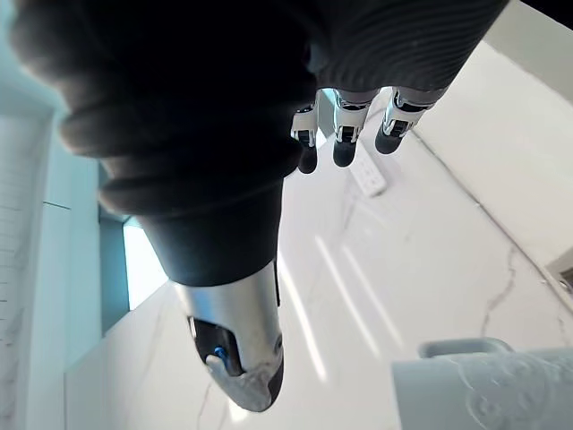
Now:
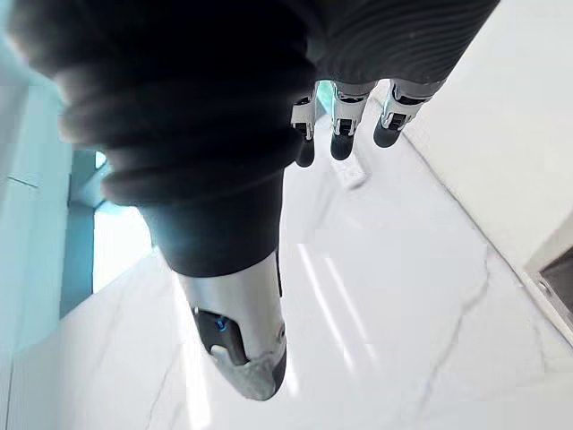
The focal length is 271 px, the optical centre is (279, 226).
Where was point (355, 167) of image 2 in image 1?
[376, 176]
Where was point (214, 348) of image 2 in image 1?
on the gripper
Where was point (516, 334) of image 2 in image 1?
[540, 325]
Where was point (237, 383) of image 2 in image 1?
on the gripper
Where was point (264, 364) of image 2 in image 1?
on the gripper
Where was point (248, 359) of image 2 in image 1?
on the gripper
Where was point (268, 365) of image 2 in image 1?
on the gripper
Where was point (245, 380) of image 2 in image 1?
on the gripper
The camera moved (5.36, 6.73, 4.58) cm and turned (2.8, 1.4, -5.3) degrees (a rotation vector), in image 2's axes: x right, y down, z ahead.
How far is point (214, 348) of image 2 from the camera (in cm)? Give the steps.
In image 1: it moves with the camera, so can't triangulate
Depth ≈ 7.0 cm
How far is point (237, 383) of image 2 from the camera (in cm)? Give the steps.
In image 1: it moves with the camera, so can't triangulate
Depth ≈ 7.4 cm
